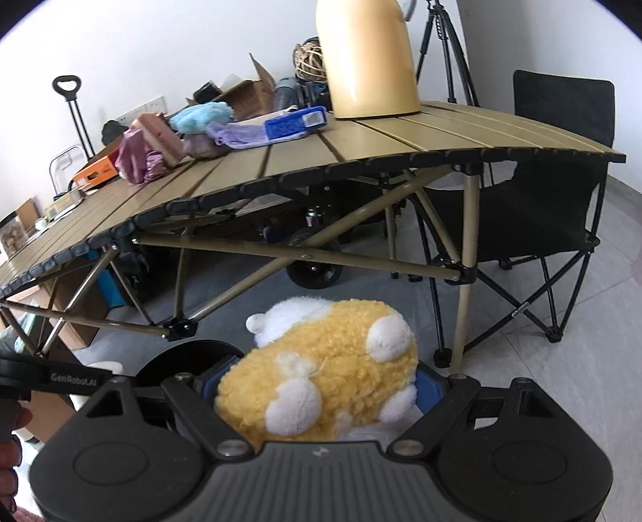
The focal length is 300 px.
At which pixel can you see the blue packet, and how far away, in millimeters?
(292, 122), 309 millimeters

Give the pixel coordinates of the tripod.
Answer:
(446, 45)

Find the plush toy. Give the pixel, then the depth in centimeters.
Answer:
[321,368], 9.6 centimeters

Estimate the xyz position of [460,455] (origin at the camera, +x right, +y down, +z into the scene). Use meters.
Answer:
(0.029, 0.035, 0.051)

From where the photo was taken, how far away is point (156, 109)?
975 millimetres

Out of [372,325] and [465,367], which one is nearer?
[372,325]

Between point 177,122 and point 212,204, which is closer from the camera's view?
point 212,204

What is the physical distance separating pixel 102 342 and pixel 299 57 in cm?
130.4

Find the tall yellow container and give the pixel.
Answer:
(366, 60)

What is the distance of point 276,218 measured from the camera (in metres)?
1.256

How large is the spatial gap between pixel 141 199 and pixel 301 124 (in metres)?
0.198

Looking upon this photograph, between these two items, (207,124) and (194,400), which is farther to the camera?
(207,124)

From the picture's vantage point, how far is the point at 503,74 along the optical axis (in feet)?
4.975

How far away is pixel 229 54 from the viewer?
893mm

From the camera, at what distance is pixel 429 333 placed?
27.08 inches

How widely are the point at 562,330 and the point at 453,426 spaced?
0.722m

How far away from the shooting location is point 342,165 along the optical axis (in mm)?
190

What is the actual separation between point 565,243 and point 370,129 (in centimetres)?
43.0

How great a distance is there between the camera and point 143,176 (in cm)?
33.2

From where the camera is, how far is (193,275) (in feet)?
3.670

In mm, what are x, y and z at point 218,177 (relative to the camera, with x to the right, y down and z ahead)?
(-89, -96, 232)

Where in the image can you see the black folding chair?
(562, 168)

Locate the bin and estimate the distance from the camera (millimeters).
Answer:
[180, 357], 407 millimeters
